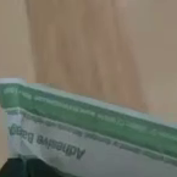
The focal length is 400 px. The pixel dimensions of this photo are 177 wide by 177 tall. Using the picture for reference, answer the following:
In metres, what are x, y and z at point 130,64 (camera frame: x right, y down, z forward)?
(0.017, -0.010, 0.180)

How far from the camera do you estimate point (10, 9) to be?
0.564 ft

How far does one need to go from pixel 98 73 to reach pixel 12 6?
47 millimetres

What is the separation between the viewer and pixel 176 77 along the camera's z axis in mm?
185

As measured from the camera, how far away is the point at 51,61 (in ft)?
0.540

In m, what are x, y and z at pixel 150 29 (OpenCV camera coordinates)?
(0.027, -0.027, 0.196)

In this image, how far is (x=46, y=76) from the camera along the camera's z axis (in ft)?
0.524

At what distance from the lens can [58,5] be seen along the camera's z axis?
0.602ft

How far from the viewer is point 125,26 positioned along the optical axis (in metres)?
0.191

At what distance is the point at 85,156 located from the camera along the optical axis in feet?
0.389

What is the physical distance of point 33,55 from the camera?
163 mm

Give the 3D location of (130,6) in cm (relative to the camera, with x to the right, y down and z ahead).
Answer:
(1.8, -3.8, 20.0)

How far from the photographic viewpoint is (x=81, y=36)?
0.178 meters
